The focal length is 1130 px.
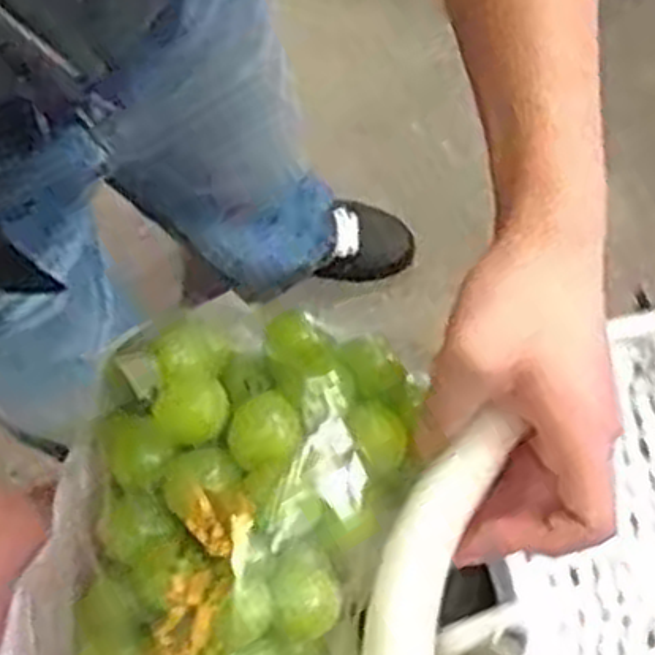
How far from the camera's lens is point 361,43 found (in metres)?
1.717

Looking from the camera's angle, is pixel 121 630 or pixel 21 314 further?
pixel 21 314

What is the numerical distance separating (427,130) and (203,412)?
4.278 feet

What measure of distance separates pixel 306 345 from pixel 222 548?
0.094m

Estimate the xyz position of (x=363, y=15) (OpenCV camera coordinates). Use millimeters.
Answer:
(55, -458, 1714)

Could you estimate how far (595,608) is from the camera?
1227mm

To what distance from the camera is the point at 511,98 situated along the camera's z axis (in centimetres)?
45.8

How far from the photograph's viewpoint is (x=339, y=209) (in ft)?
5.012

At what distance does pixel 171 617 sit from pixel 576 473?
167 mm

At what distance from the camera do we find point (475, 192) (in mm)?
1706

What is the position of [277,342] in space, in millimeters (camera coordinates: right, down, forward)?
(-21, 7, 484)

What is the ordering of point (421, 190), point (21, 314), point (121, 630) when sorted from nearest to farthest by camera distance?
1. point (121, 630)
2. point (21, 314)
3. point (421, 190)

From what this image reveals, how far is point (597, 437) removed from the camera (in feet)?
1.467

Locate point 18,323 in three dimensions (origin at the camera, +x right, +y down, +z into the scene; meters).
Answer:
(-0.207, -0.001, 0.789)

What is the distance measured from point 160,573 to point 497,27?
9.99 inches

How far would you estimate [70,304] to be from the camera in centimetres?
82.4

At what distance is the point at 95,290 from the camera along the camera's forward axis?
2.775ft

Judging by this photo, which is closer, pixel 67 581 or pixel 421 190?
pixel 67 581

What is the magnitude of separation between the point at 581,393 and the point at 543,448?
2.7 centimetres

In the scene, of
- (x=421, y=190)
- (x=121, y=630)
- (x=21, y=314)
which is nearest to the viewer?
(x=121, y=630)

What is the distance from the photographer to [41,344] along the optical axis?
814 millimetres

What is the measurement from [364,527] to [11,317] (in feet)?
1.326
